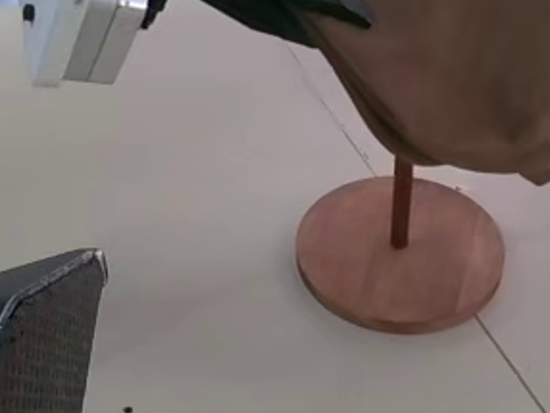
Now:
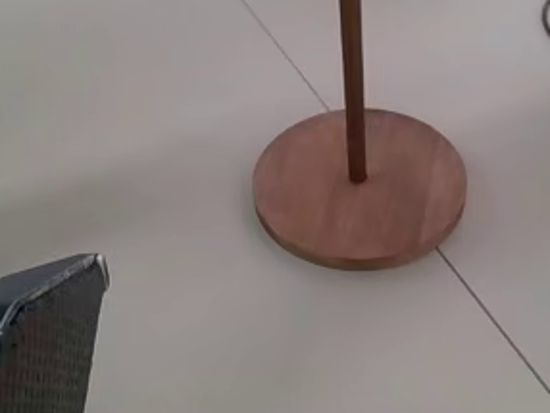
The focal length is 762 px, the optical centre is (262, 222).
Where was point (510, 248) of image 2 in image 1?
[546, 320]
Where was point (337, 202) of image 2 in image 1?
[377, 265]
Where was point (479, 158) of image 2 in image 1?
[518, 228]
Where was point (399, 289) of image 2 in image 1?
[435, 354]
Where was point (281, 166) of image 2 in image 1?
[324, 225]
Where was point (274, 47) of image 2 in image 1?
[320, 106]
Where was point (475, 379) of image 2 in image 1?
out of view
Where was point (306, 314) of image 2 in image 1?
[343, 373]
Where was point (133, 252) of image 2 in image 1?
[177, 301]
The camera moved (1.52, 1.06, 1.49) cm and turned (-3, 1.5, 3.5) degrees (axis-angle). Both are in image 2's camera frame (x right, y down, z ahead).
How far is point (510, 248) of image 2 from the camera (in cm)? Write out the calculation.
Same point in image 1: (546, 320)
Lens distortion: small
Corrected for the turn = (546, 320) rotated by (3, -1.5, -3.5) degrees = (526, 262)
Parallax in x = 526 − 510 = 16 px
Pixels from centre = 526 − 262 = 264 px
Depth = (focal length × move right − pixels from centre × move ahead) ÷ parallax = (762 × 1.52 − 264 × 1.49) ÷ 16 = (1158.24 − 393.36) ÷ 16 = 764.88 ÷ 16 = 47.8 cm
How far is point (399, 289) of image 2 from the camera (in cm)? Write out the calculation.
Same point in image 1: (435, 354)
Lens distortion: small
Corrected for the turn = (435, 354) rotated by (3, -1.5, -3.5) degrees = (419, 303)
Parallax in x = 419 − 399 = 20 px
Pixels from centre = 419 − 262 = 157 px
Depth = (focal length × move right − pixels from centre × move ahead) ÷ parallax = (762 × 1.52 − 157 × 1.49) ÷ 20 = (1158.24 − 233.93) ÷ 20 = 924.31 ÷ 20 = 46.2 cm
